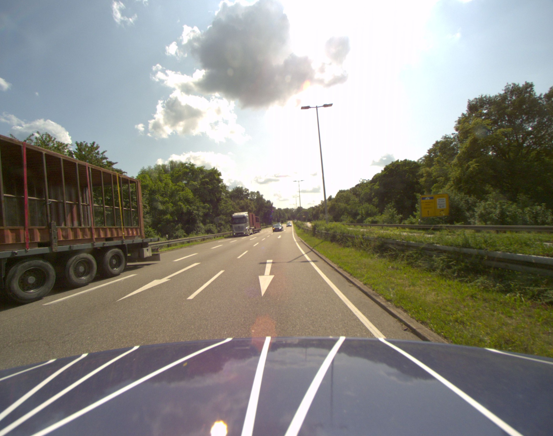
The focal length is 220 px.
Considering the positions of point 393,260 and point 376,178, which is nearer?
point 393,260

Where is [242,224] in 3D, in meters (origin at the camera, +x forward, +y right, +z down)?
(34.80, -5.57, 1.09)

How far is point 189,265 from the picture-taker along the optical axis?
32.7 ft

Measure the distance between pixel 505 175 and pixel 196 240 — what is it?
115 feet

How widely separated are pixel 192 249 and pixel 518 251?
1800 centimetres

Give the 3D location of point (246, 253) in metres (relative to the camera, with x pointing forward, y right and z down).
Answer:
(12.89, -1.80, 2.16)

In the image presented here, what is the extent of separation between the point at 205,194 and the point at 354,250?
33268 millimetres

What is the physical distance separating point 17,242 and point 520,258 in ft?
32.6

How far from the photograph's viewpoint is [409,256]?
6.35 metres

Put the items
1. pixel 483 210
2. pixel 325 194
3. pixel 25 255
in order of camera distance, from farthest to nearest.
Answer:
pixel 483 210
pixel 325 194
pixel 25 255

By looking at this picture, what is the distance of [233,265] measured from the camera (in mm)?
9369

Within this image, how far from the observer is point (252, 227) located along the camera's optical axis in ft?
128

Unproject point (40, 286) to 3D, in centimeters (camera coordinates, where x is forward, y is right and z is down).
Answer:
(521, -592, 171)

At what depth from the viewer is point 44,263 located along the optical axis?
18.8 feet

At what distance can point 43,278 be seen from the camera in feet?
17.0

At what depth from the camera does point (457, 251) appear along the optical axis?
481cm

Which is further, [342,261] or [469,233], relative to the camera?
[469,233]

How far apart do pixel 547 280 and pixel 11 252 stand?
995cm

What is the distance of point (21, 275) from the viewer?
4.74 meters

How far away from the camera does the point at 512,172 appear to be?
1059 inches

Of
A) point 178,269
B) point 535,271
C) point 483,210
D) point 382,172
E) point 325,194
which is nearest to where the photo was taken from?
point 535,271

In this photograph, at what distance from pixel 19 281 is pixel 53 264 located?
134 centimetres

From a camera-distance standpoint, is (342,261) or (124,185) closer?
(342,261)
